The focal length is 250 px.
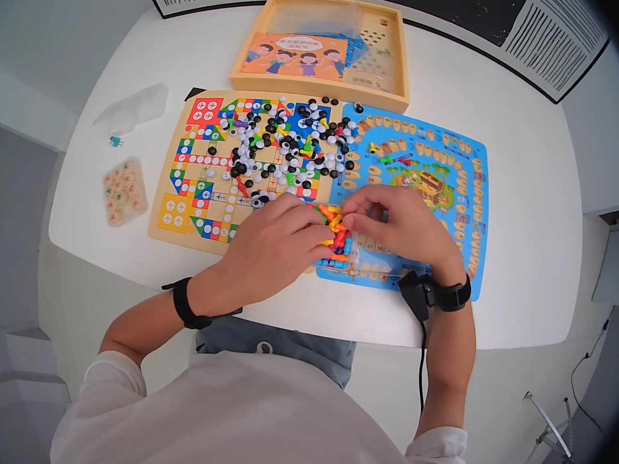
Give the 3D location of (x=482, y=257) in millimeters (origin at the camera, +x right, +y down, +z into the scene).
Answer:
(302, 43, 353)

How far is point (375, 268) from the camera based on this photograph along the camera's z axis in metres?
0.353

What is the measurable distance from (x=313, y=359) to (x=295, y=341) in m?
0.051

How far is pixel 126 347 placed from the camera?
0.245 metres

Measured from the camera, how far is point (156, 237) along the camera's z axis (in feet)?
1.170

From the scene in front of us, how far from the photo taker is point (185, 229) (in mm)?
359

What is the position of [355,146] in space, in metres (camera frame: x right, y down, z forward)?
(0.074, -0.133, 0.368)

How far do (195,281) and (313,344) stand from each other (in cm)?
32.0

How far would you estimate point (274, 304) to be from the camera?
13.63 inches

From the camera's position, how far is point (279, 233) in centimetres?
24.7

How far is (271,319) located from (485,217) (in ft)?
1.303

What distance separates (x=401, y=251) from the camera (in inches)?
10.90

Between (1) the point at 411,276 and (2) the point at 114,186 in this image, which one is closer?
(1) the point at 411,276

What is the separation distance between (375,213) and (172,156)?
34.3 cm

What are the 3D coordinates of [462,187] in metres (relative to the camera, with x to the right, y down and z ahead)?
(0.266, -0.075, 0.365)

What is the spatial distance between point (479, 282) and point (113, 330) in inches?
22.58

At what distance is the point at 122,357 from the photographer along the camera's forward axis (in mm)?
212

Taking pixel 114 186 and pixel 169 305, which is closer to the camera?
pixel 169 305

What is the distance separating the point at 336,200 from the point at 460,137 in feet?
0.902

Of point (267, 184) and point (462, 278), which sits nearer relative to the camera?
point (462, 278)

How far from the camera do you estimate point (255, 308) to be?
0.341 m
